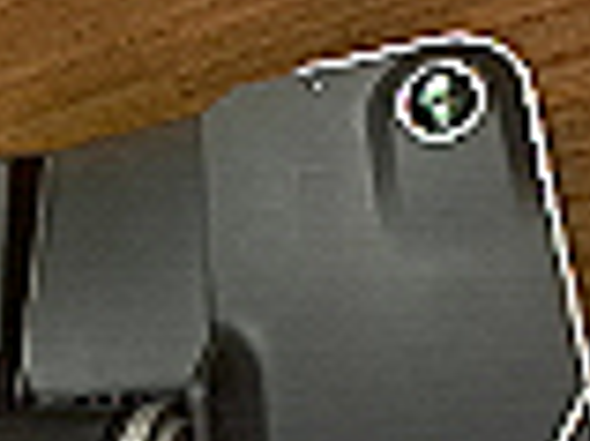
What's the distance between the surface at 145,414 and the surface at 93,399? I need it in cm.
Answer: about 13.4 cm
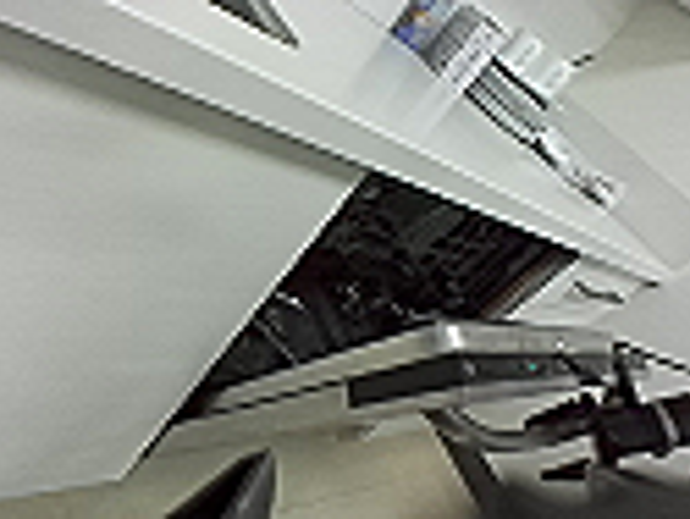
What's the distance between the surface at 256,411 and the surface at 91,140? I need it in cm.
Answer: about 48.6 cm
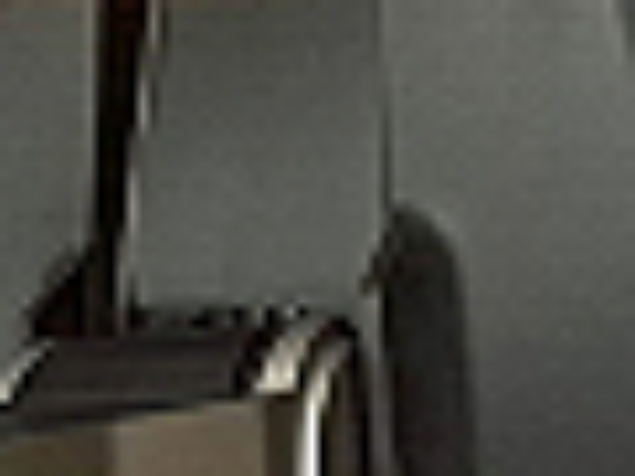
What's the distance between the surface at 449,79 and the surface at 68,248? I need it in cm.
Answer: about 24.8 cm
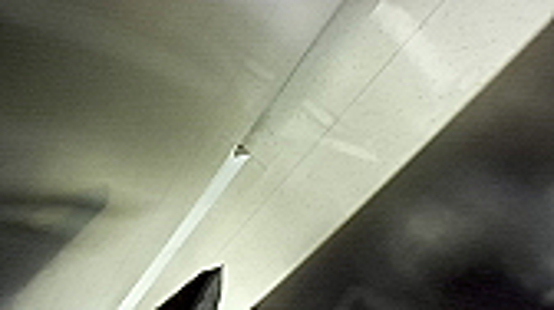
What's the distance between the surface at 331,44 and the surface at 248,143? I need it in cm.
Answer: about 36.2 cm
